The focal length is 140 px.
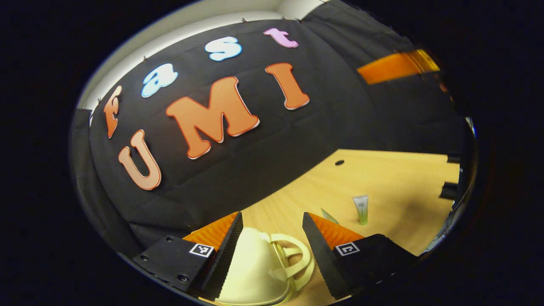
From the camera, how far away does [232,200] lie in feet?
2.014

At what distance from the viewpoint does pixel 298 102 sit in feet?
2.109

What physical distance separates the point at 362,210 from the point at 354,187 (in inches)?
9.59

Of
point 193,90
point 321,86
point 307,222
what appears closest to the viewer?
point 307,222

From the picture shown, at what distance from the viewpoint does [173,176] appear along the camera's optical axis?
51.2 centimetres

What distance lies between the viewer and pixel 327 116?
68.9 cm

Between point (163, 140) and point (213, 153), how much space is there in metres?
0.262

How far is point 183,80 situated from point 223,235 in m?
0.706

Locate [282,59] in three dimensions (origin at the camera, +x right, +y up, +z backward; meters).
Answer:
(0.064, 0.599, -0.567)

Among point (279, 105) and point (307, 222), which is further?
point (279, 105)

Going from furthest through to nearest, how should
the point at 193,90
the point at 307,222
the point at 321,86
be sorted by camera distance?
the point at 321,86, the point at 193,90, the point at 307,222

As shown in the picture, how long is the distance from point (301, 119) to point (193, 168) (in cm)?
58.4

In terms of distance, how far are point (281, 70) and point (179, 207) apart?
3.192 feet

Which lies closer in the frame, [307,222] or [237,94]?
[307,222]

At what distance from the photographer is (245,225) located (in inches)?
22.94

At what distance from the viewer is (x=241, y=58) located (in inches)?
20.03

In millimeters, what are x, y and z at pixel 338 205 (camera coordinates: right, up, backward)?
(257, -214, -440)

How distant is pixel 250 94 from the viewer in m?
0.569

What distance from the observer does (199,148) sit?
52.8cm

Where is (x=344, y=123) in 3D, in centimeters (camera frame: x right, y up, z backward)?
(44.5, 22.0, -71.6)

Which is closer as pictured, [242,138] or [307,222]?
[307,222]

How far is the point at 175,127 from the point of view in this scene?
483mm

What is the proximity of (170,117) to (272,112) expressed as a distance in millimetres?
483
